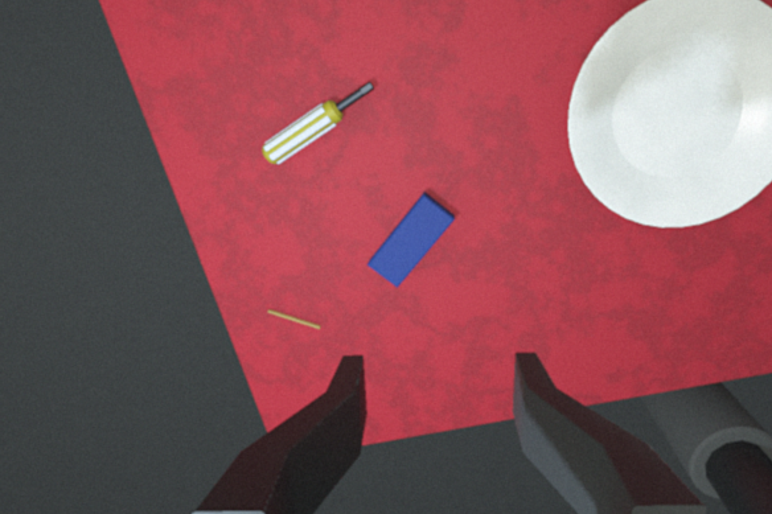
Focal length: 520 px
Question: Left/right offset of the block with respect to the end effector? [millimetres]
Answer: My estimate is 16 millimetres left.

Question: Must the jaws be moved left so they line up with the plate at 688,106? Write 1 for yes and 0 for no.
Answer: 0

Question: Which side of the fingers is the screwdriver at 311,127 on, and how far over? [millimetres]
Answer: I'd say 101 millimetres left.

